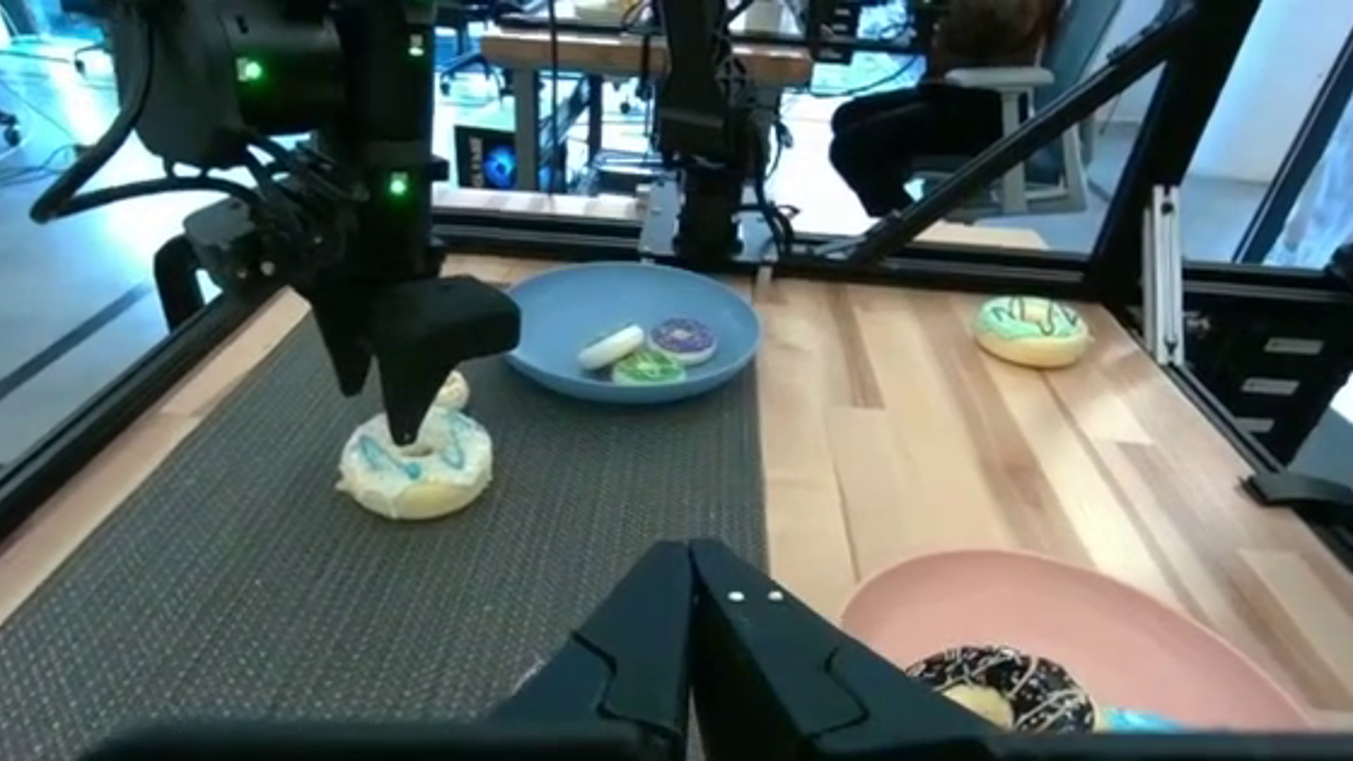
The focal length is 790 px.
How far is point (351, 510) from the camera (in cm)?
43.5
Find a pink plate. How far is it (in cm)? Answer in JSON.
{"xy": [972, 595], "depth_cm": 38.4}
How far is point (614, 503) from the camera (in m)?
0.452
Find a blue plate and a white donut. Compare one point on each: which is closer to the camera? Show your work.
Blue plate: pixel (581, 300), depth ~ 64.9 cm
White donut: pixel (419, 481), depth ~ 42.0 cm
Depths: 42.0 < 64.9
Closer: white donut
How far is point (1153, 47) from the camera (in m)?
0.608
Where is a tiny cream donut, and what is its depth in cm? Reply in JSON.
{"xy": [1032, 329], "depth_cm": 61.9}
